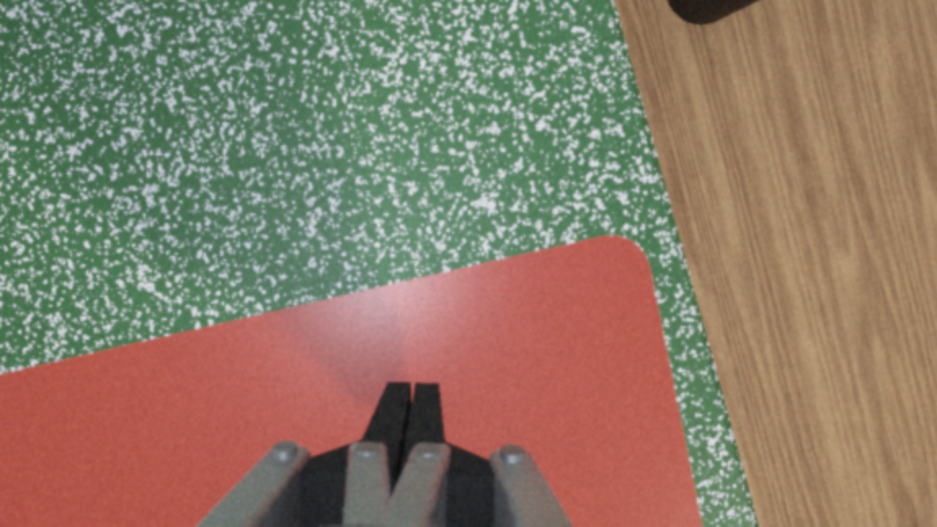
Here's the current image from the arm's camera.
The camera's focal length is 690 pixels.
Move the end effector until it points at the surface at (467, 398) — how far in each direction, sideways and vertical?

1.3 cm right and 0.2 cm up

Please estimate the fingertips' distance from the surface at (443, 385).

1.6 cm

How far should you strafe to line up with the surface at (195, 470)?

5.9 cm left

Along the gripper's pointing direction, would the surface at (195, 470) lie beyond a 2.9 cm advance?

no

